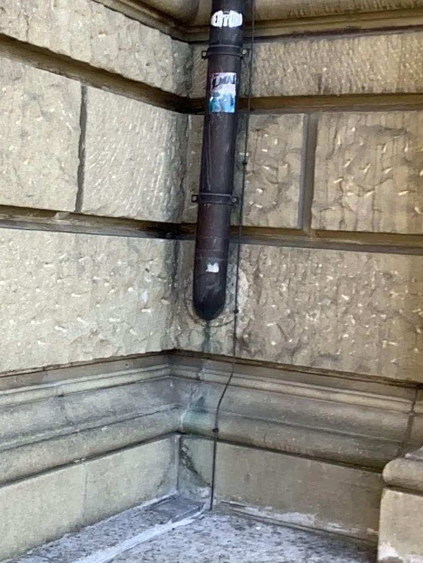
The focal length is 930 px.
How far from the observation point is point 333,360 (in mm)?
3449

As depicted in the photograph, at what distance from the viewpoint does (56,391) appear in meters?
3.13

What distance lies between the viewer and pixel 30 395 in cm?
301

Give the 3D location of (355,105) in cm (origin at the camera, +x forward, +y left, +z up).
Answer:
(339, -53, 65)

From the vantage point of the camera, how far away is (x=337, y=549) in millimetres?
3145

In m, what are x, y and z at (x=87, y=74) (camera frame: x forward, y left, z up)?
(3.12, 0.42, 0.70)

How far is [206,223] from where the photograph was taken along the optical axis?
11.8ft

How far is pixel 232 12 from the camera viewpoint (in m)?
3.62

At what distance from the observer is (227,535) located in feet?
10.3

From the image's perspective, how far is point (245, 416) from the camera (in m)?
3.54

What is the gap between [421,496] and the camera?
2985 mm

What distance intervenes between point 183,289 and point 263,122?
727mm

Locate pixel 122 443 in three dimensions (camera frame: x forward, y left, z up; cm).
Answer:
(331, 31, -57)
